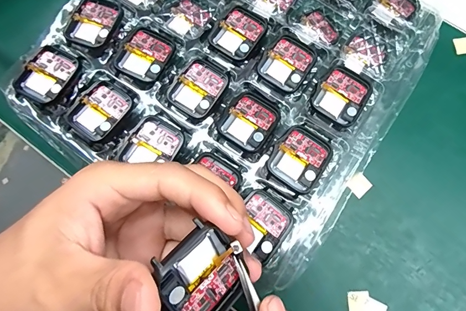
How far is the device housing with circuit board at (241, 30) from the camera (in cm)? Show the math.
Edges: (251, 13), (224, 55)
True size ≈ 4.1 cm
Apparent size = sqrt((251 - 224)^2 + (55 - 13)^2) = 50 px
Focal length ≈ 320 px
Depth = focal length * true size / apparent size = 320 * 4.1 / 50 = 26.2 cm
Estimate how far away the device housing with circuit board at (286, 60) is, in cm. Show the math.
Edges: (300, 43), (272, 85)
True size ≈ 4.1 cm
Apparent size = sqrt((300 - 272)^2 + (85 - 43)^2) = 50 px
Depth = focal length * true size / apparent size = 320 * 4.1 / 50 = 26.2 cm
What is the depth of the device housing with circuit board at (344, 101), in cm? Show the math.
Edges: (356, 74), (326, 118)
True size ≈ 4.1 cm
Apparent size = sqrt((356 - 326)^2 + (118 - 74)^2) = 53 px
Depth = focal length * true size / apparent size = 320 * 4.1 / 53 = 24.8 cm
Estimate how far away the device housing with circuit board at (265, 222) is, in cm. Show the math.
Edges: (264, 191), (264, 264)
True size ≈ 5.0 cm
Apparent size = 264 - 191 = 73 px
Depth = focal length * true size / apparent size = 320 * 5.0 / 73 = 21.9 cm
